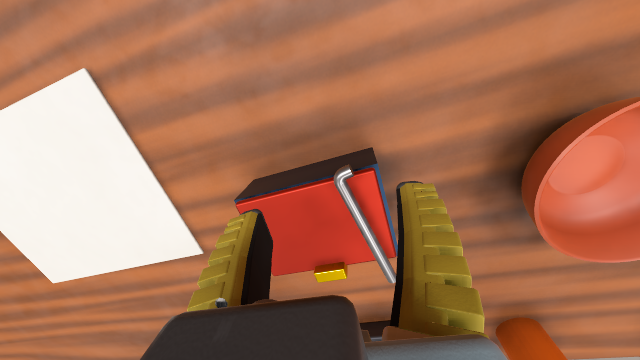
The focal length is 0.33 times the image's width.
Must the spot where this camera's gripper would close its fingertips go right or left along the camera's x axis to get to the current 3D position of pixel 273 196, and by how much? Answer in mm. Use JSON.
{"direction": "left", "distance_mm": 48}

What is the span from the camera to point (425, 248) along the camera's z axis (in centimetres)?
8.0

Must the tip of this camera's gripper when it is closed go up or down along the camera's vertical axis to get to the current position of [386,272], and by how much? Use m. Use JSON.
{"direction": "down", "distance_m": 0.058}

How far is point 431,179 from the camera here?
24.0 centimetres

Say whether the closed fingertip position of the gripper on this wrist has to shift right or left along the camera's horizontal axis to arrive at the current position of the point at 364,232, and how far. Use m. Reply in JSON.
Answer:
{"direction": "right", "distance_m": 0.030}

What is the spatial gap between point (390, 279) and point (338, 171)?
112 mm

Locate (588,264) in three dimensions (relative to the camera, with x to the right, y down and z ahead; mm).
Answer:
(305, 96, 258)

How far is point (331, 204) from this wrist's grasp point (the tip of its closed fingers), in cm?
6.1

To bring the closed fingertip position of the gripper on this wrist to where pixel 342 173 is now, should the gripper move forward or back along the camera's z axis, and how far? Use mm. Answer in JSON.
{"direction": "forward", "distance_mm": 27}

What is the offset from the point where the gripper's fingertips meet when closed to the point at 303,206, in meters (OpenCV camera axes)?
(-0.021, 0.000, 0.065)

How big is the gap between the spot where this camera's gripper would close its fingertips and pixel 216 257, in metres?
0.066

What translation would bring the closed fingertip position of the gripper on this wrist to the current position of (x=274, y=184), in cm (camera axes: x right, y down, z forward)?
(-5.1, -1.9, 8.5)

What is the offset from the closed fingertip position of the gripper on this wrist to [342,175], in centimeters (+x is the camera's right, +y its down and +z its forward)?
(1.0, -2.7, 2.7)

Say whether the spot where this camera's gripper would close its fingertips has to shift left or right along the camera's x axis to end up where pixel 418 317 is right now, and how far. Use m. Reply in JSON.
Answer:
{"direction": "right", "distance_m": 0.019}

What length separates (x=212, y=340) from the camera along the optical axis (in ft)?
0.102

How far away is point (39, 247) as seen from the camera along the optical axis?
36.0 cm

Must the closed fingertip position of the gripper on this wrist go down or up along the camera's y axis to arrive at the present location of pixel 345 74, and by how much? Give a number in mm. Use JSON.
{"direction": "up", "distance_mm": 121}

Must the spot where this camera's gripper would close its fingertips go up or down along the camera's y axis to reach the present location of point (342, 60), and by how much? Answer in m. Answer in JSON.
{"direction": "up", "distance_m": 0.132}
